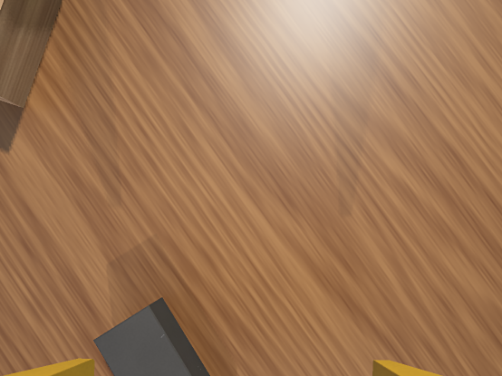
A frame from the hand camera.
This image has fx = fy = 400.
What side-to-side motion aligns the claw with the spot at x=2, y=66?
Left 10.3 cm.
How far to the side of the end effector does the spot at x=223, y=62 lie?
Left 0.8 cm.
gripper has to go right for the spot at x=113, y=83? Reply YES or NO.
NO.
From the camera, how far is the spot at x=113, y=83?
~19.7 cm.
